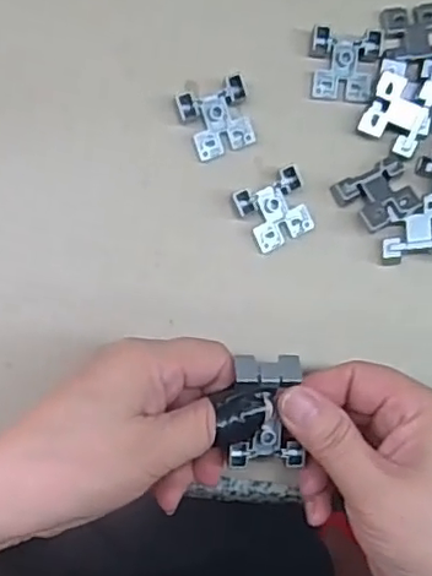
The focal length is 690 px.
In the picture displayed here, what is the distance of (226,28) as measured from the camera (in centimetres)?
34.5

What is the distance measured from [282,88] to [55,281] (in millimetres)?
138

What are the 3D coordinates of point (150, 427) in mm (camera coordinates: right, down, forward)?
(-24, 52, 246)

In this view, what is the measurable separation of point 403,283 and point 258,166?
0.291 ft

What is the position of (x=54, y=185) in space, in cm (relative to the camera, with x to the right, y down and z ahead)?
(-7.6, -4.6, 32.4)

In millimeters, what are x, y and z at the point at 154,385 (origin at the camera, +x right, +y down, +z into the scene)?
(-24, 38, 256)

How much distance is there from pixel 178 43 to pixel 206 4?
23 mm

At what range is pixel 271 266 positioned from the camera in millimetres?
329

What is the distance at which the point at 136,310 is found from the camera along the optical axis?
32.0 centimetres

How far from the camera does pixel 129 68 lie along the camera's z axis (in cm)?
33.6

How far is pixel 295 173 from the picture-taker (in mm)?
331

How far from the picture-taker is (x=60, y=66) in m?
0.33

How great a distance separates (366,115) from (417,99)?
23 mm

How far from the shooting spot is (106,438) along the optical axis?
0.776ft

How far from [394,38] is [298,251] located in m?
0.11

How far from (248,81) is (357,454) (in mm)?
181

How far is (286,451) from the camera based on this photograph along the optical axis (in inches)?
11.10

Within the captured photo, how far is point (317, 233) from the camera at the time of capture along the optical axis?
0.34 metres
